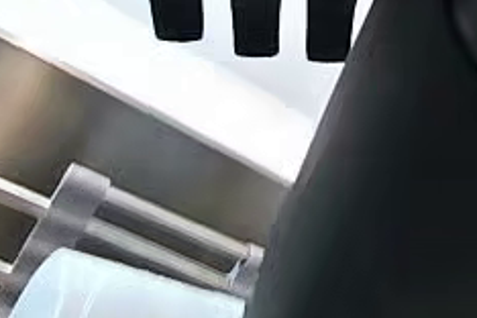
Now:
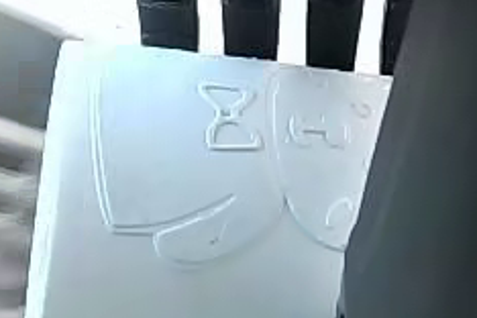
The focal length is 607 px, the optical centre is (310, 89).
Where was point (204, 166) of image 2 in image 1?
hidden
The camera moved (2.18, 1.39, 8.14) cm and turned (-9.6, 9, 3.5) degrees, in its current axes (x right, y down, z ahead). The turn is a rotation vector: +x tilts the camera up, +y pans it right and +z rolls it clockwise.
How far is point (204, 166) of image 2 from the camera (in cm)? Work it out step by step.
Match in image 1: hidden, so can't triangulate
Depth ≈ 9.8 cm
